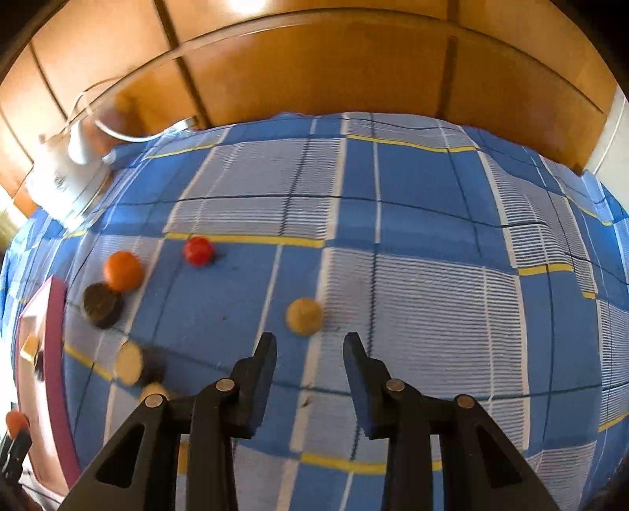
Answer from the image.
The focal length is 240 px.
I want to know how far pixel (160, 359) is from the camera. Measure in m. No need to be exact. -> about 0.16 m
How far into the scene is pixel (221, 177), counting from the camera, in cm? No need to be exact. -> about 25 cm
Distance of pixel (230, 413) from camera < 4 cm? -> nope
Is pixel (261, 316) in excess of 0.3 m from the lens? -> nope
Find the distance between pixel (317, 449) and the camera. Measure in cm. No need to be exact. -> about 12 cm
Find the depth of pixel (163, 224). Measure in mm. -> about 226 mm
